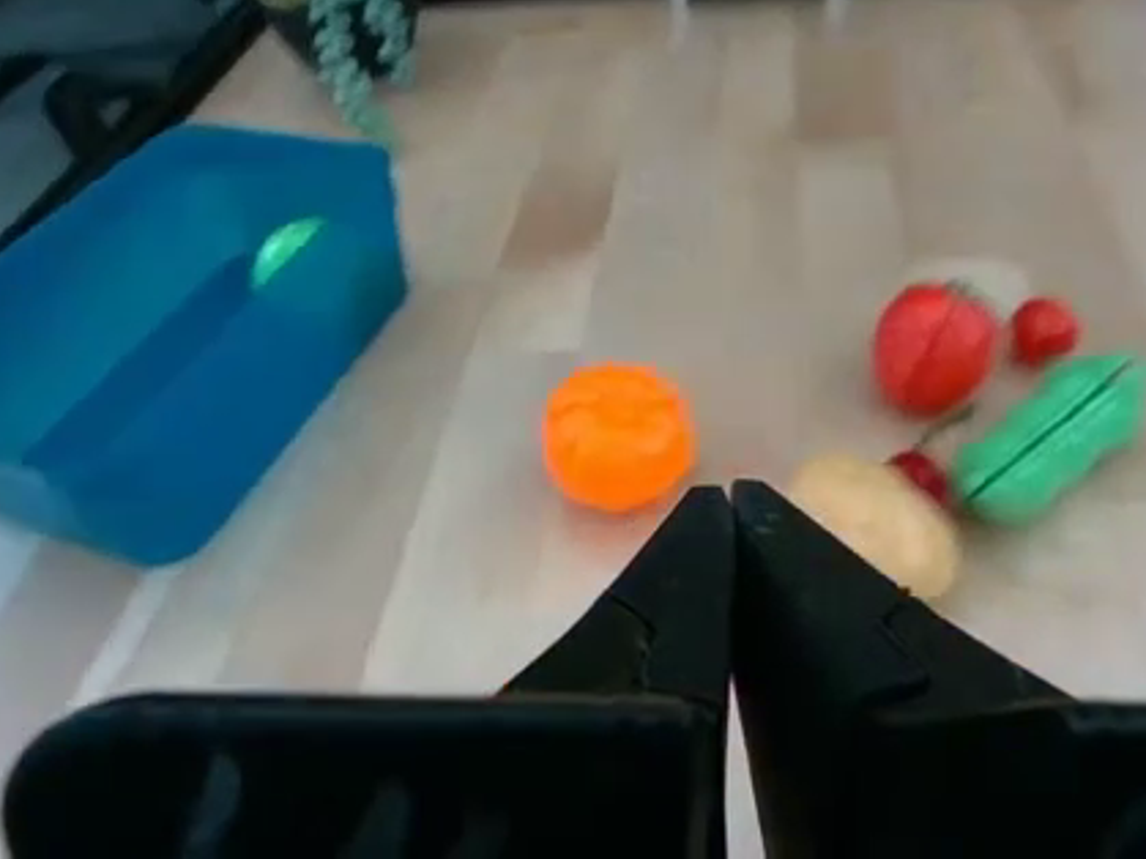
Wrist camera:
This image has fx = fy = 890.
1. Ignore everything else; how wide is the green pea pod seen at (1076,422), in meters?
0.029
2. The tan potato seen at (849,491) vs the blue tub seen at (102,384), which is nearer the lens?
tan potato
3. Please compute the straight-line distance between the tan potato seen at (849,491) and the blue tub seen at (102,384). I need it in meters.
0.327
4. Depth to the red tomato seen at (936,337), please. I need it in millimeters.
307
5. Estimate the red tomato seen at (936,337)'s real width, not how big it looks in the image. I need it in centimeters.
4.1
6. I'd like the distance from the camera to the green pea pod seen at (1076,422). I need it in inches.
11.2
